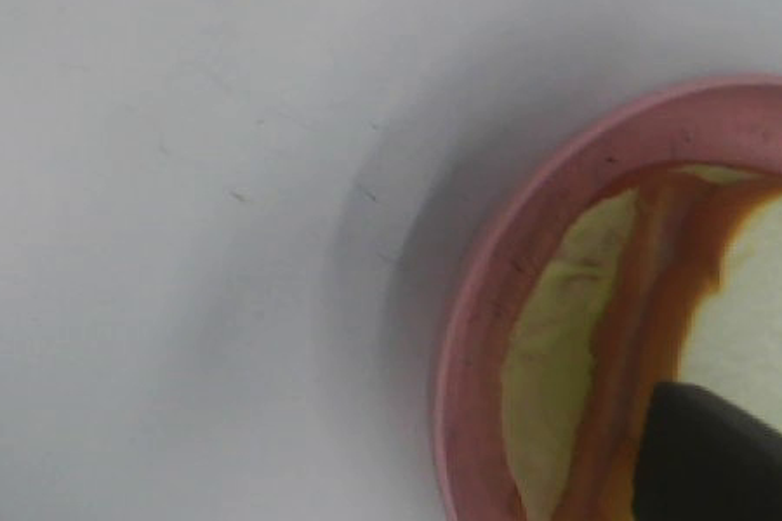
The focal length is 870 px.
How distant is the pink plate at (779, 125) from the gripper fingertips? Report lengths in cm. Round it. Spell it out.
twenty-four centimetres
